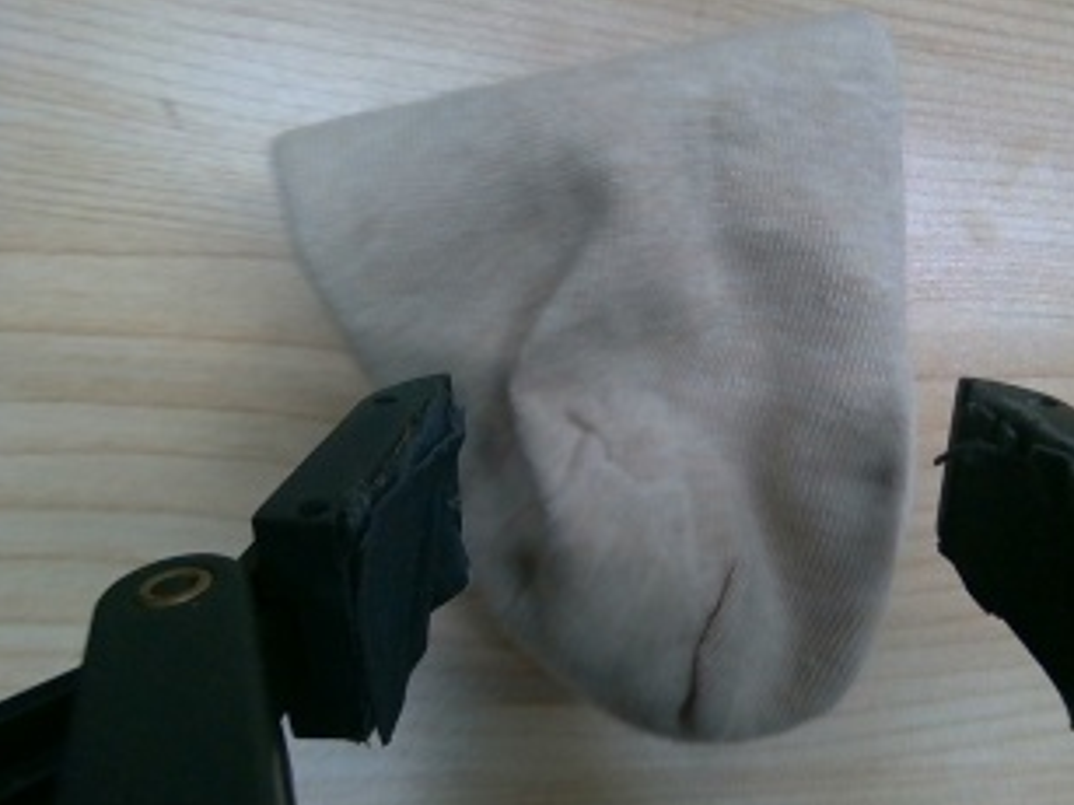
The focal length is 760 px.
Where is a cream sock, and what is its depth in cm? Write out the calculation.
Location: (655, 400)
Opposite edges: (574, 68), (717, 739)
Size in pixels = √((717 − 574)² + (739 − 68)²) = 686 px
Actual size ≈ 10.6 cm
Depth = focal length × actual size ÷ size in pixels = 760 × 10.6 ÷ 686 = 11.7 cm
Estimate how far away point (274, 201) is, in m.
0.119
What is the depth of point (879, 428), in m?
0.110
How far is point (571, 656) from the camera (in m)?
0.111
